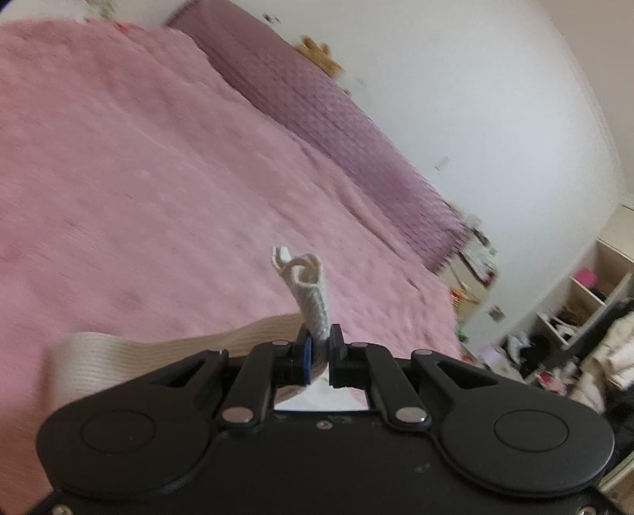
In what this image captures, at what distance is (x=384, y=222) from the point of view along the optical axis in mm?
1380

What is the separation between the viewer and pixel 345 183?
125.8 centimetres

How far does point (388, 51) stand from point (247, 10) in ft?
2.734

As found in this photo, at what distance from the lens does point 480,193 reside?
1695mm

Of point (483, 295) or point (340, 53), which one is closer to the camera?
point (340, 53)

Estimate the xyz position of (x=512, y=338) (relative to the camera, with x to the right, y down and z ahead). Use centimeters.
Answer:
(166.0, 70.8, 218.8)

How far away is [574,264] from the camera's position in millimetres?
1954

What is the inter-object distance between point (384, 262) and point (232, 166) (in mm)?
692

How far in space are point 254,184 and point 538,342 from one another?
264.6 cm

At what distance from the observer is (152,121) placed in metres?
0.608

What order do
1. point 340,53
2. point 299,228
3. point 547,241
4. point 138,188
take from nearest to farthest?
point 138,188 < point 299,228 < point 340,53 < point 547,241

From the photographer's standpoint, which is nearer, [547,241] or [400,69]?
[400,69]

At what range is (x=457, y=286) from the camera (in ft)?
5.203

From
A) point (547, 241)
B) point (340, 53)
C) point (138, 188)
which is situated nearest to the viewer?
point (138, 188)

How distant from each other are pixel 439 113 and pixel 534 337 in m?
2.117

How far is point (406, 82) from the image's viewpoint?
4.641 feet

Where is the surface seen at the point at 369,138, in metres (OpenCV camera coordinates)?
(0.214, -0.585, 1.337)

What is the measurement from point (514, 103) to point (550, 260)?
1300mm

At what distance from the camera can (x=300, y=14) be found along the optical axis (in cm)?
120.5

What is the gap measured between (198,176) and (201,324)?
41.8 cm

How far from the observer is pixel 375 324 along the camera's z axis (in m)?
0.865

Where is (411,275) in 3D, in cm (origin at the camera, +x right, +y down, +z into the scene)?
(38.6, 7.6, 129.5)

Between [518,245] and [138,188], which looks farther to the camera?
[518,245]
